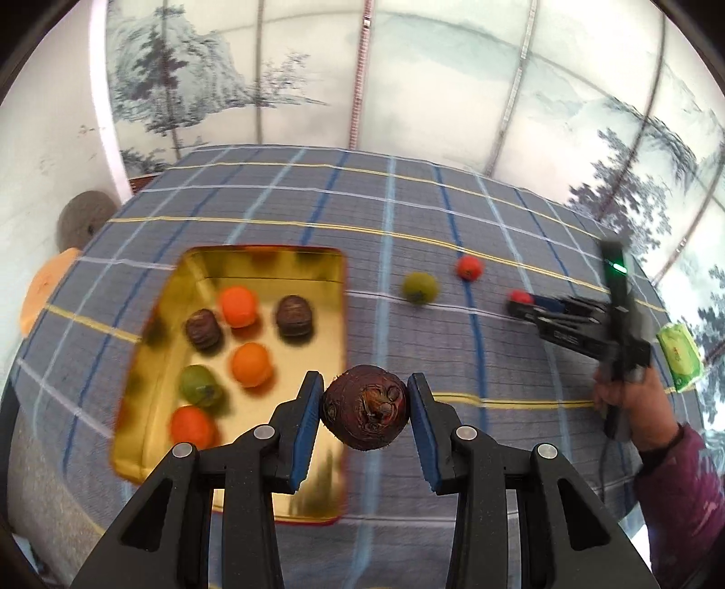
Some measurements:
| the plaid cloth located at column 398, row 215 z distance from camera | 16.2in |
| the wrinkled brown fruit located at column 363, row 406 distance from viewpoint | 3.8in |
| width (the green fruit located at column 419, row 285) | 1.5in |
